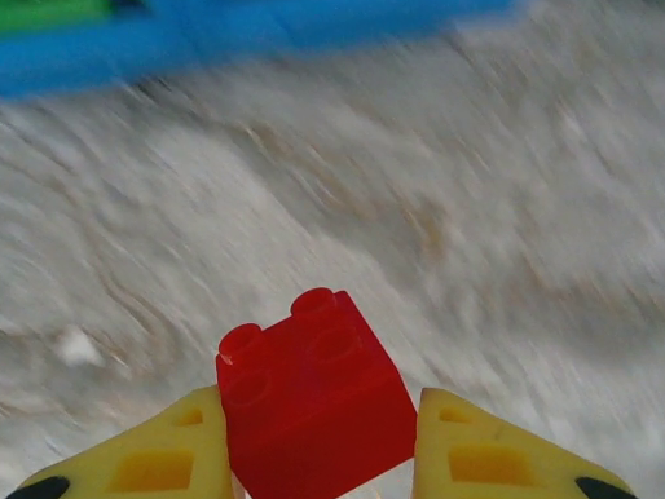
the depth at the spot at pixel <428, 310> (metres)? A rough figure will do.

0.27 metres

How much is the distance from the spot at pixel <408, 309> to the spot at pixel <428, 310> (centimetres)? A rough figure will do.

1 centimetre

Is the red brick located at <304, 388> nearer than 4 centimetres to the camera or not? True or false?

False

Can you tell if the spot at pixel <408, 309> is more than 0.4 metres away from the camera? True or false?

False

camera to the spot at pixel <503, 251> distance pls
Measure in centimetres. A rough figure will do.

27 centimetres

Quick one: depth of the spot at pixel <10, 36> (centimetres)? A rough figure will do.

22 centimetres

